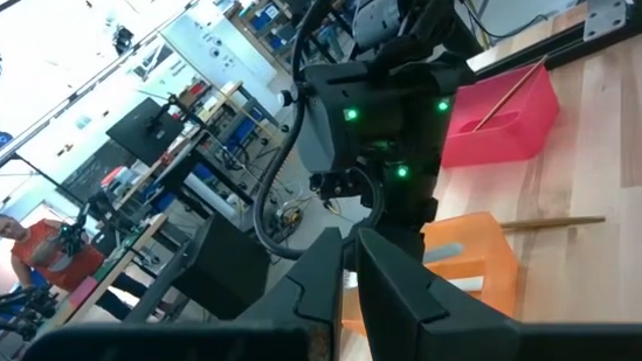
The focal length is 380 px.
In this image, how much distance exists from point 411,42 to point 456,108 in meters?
0.44

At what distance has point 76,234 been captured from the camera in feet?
9.20

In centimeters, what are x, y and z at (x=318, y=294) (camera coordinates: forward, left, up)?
(6.6, 0.0, -2.0)

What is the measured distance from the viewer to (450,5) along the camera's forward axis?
273mm

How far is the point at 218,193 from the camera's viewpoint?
4.17 m

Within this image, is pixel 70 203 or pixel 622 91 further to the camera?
pixel 70 203

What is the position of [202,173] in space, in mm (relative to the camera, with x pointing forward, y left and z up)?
(4124, 1294, 77)

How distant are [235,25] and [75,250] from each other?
3.65 metres

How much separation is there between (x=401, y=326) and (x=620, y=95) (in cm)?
55.2

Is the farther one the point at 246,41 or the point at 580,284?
the point at 246,41

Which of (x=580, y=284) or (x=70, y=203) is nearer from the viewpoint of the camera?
(x=580, y=284)

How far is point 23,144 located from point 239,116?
89.91 inches

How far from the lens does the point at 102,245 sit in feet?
9.74

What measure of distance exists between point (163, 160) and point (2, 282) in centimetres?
159.1

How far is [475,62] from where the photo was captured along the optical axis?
32.12 inches

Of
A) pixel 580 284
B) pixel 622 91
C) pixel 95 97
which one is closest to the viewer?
pixel 580 284

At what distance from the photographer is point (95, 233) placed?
2.99 metres

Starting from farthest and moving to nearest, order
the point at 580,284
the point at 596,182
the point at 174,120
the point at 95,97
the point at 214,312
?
the point at 95,97
the point at 174,120
the point at 214,312
the point at 596,182
the point at 580,284

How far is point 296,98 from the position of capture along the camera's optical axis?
0.27 m

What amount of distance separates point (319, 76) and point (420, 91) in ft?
0.26

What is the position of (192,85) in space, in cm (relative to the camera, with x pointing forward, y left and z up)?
(476.8, 163.6, 120.4)

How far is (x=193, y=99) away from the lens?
4575 millimetres

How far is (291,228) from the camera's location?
123.34 inches
